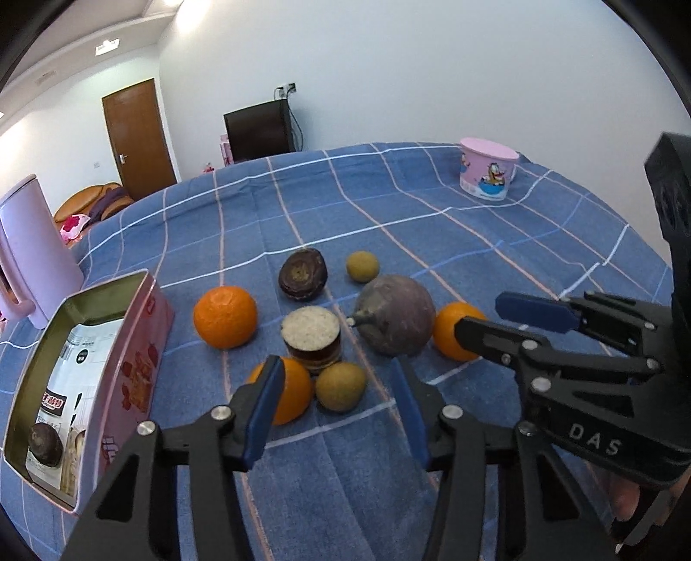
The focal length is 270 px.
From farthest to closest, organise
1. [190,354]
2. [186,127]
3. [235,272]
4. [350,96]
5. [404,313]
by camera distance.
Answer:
[186,127] → [350,96] → [235,272] → [190,354] → [404,313]

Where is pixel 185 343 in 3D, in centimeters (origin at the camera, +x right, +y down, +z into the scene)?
(-11.9, 3.8, 18.0)

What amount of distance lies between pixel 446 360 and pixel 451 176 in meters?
0.380

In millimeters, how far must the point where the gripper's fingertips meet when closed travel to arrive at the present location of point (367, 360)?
36

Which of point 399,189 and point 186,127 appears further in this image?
point 186,127

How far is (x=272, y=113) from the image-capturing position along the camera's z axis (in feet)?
4.294

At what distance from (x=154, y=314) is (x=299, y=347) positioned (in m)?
0.130

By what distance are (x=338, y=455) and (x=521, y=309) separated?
0.133m

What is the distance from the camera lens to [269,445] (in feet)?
0.400

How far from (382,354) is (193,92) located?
3.305 m

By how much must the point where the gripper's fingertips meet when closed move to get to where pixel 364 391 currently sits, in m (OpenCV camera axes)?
(0.014, 0.017, 0.004)

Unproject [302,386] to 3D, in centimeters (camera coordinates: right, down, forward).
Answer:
(-1.8, 4.7, 13.0)

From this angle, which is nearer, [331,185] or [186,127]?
[331,185]

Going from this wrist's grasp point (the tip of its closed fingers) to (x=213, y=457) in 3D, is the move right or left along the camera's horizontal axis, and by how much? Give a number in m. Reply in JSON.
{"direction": "left", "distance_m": 0.032}

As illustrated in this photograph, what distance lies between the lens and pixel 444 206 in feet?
1.053

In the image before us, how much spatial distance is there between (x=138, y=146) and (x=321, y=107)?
334.7 centimetres

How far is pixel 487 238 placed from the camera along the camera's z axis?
249 millimetres

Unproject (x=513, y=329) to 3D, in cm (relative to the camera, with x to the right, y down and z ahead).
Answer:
(8.1, 1.6, 10.1)

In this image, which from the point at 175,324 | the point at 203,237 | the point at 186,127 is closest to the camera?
the point at 175,324

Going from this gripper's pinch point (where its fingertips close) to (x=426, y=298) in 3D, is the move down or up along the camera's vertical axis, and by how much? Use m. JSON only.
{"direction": "up", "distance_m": 0.033}

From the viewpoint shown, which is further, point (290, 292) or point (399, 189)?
point (399, 189)

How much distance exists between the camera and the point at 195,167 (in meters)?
2.797

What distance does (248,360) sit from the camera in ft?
0.548

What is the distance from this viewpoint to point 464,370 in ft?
0.483

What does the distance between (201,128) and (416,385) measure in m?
3.234

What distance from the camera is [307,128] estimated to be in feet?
4.630

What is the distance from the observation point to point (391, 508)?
3.65 inches
